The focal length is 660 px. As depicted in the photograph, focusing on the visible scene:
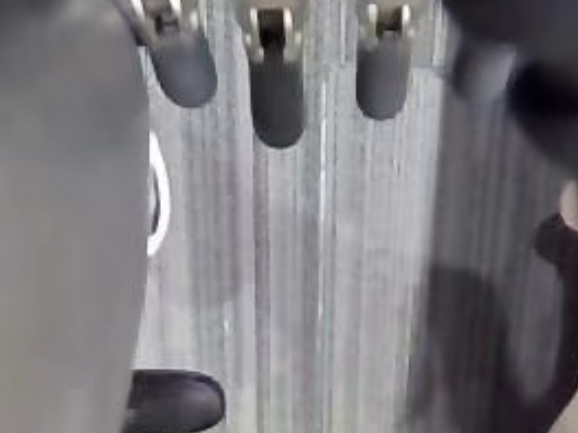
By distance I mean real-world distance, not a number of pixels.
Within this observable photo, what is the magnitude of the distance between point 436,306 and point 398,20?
23.15 inches

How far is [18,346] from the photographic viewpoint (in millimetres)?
114

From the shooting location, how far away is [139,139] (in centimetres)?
15.6

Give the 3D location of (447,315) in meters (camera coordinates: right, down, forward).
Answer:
(0.169, 0.106, 0.697)

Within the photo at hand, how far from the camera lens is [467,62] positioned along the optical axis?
0.107 m

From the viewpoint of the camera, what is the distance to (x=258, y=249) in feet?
2.116

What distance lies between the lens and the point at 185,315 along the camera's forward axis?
65.0cm

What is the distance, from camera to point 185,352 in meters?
0.660

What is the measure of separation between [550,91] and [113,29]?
104mm

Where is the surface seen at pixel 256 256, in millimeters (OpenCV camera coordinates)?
(-31, 39, 646)

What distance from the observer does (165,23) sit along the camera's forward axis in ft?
0.459

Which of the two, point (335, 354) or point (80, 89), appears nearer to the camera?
point (80, 89)

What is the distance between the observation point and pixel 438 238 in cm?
67.3

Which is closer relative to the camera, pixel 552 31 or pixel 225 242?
pixel 552 31

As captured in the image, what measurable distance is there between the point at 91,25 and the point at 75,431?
0.079 m

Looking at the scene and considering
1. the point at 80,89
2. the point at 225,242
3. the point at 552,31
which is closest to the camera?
the point at 552,31

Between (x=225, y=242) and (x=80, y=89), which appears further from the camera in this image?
(x=225, y=242)

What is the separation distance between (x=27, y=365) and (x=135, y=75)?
0.069 m

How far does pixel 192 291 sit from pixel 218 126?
161 millimetres

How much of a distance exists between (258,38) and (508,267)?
0.595 metres

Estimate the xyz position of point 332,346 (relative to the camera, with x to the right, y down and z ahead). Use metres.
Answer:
(0.046, 0.135, 0.684)

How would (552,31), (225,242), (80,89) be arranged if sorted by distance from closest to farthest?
(552,31)
(80,89)
(225,242)

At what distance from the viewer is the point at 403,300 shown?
68.4 cm
